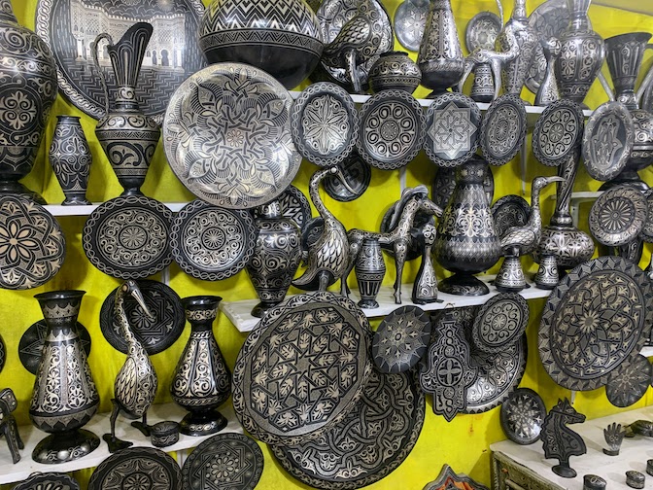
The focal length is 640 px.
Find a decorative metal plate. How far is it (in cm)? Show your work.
Position in the image: (302, 367)
Edge pixels: (254, 436), (351, 301)
Apparent size = sqrt((351 - 254)^2 + (436 - 301)^2) = 166 px
Actual size ≈ 30.6 cm
Distance = focal length * actual size / apparent size = 640 * 30.6 / 166 = 118.0 cm
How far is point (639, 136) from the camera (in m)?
1.41
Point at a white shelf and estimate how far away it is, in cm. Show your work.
Position in the image: (383, 299)
Edge pixels: (223, 311), (549, 291)
Apparent size = sqrt((549 - 223)^2 + (311 - 291)^2) = 327 px
Actual size ≈ 62.4 cm
Distance = focal length * actual size / apparent size = 640 * 62.4 / 327 = 122.1 cm
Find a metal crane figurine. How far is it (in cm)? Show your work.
Position in the image: (522, 241)
Edge pixels: (503, 292), (546, 177)
Apparent size = sqrt((546 - 503)^2 + (292 - 177)^2) = 123 px
Actual size ≈ 25.6 cm
Distance = focal length * actual size / apparent size = 640 * 25.6 / 123 = 133.2 cm
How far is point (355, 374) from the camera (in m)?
1.22
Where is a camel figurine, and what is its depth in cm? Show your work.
Position in the image: (394, 233)
Edge pixels: (342, 295), (428, 190)
Apparent size = sqrt((428 - 342)^2 + (295 - 190)^2) = 136 px
Actual size ≈ 25.7 cm
Distance = focal length * actual size / apparent size = 640 * 25.7 / 136 = 120.9 cm
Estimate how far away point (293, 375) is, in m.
1.19
